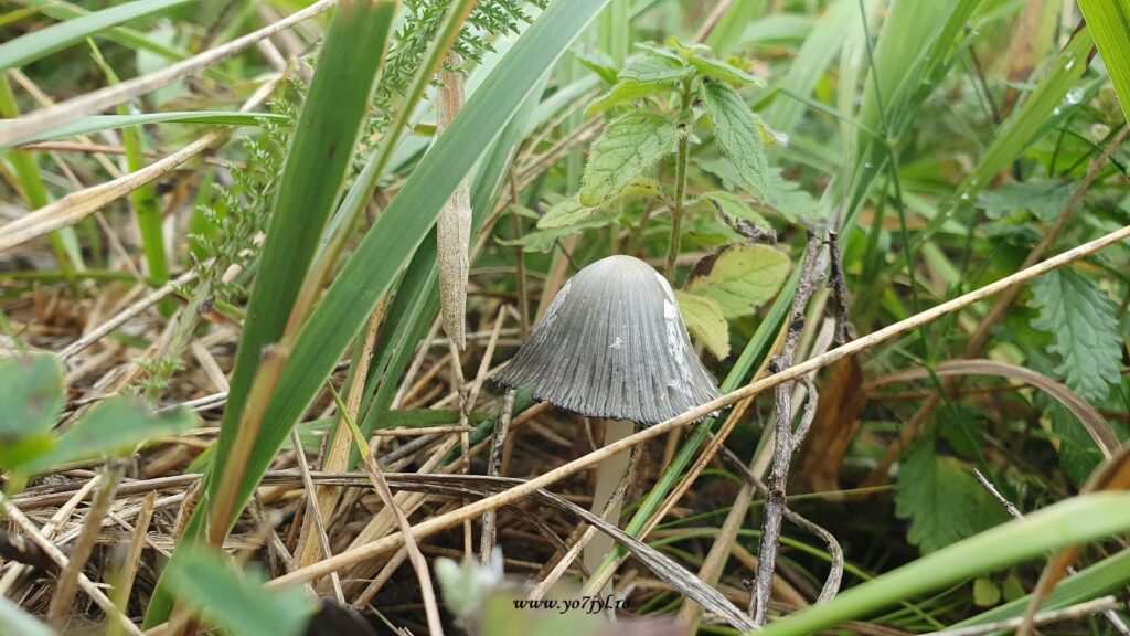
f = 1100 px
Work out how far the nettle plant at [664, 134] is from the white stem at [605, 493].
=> The nettle plant at [664, 134] and the white stem at [605, 493] are 6.4 centimetres apart.
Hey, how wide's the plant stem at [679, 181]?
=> The width of the plant stem at [679, 181] is 0.2 centimetres.
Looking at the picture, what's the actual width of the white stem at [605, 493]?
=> The white stem at [605, 493] has a width of 0.5 centimetres.
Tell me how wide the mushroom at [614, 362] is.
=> The mushroom at [614, 362] measures 3.4 centimetres across.
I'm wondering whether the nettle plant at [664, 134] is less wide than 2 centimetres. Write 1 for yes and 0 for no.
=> 0
